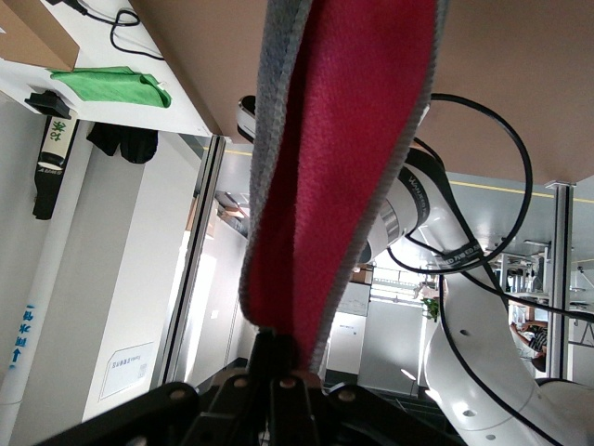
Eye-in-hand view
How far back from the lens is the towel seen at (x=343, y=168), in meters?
0.15
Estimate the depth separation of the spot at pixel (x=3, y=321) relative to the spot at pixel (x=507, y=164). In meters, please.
1.14
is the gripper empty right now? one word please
no
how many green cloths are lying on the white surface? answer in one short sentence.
there is one green cloth on the white surface.
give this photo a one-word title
robotics
